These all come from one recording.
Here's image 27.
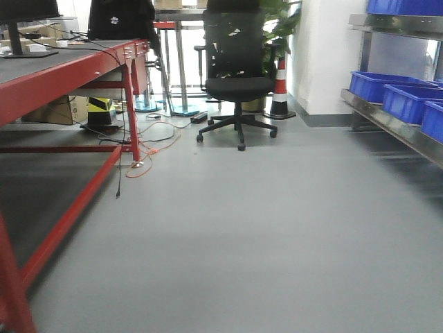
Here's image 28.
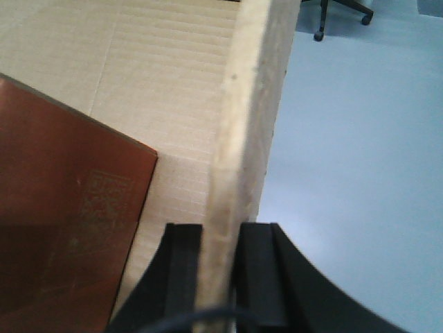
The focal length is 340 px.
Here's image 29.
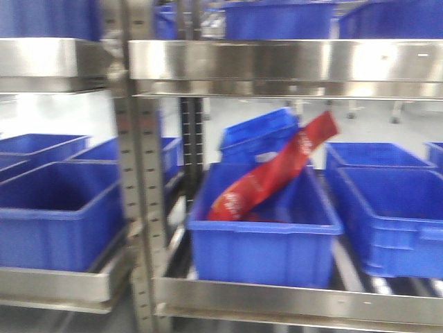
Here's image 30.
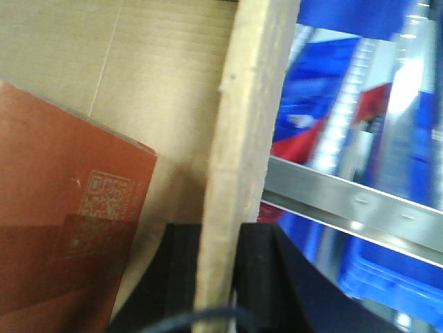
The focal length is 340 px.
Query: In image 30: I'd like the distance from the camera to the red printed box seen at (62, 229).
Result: 13.6cm.
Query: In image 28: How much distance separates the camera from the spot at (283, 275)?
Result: 8.5cm from the camera.
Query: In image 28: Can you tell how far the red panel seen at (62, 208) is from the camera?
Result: Maybe 18.6cm.
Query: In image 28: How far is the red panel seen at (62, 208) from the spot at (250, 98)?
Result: Close to 14.2cm.
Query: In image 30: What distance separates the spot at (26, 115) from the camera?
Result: 10.6cm, roughly.
